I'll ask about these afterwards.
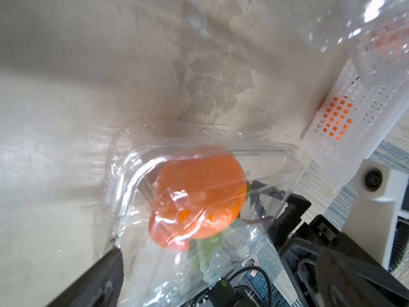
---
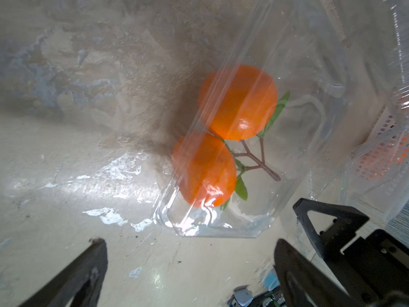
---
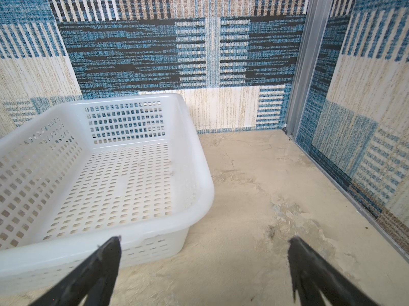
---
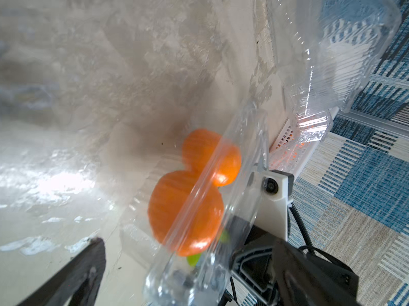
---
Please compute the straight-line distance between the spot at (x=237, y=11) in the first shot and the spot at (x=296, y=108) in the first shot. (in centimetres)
approximately 19.8cm

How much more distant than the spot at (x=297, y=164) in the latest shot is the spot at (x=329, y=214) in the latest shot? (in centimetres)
approximately 18.1cm

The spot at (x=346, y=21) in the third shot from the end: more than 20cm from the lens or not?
yep

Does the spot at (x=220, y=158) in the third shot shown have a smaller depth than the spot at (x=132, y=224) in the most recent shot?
nope

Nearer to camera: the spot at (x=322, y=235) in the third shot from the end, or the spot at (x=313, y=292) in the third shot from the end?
the spot at (x=313, y=292) in the third shot from the end

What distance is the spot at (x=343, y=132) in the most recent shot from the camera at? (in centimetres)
approximately 74.0cm

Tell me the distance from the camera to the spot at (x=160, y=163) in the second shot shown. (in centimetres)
approximately 16.8cm

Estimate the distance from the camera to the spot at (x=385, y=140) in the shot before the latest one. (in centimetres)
approximately 27.1cm

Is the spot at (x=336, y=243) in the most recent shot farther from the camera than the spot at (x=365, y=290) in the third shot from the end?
yep

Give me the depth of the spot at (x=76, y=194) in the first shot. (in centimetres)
approximately 15.1cm

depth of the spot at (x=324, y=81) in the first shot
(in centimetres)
approximately 30.6cm

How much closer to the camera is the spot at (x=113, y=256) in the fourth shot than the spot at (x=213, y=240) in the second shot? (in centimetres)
7.0cm

